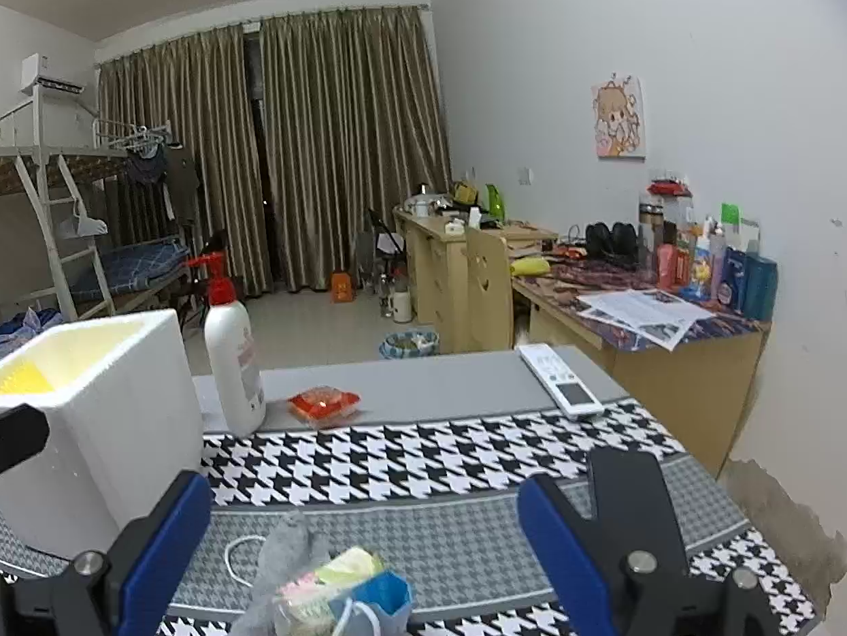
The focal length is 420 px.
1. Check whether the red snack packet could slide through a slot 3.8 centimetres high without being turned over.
yes
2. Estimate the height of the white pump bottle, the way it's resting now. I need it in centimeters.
15.8
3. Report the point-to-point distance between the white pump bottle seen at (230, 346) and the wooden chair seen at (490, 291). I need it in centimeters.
92.4
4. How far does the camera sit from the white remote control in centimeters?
43.7
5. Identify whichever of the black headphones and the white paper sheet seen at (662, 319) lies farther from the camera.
black headphones
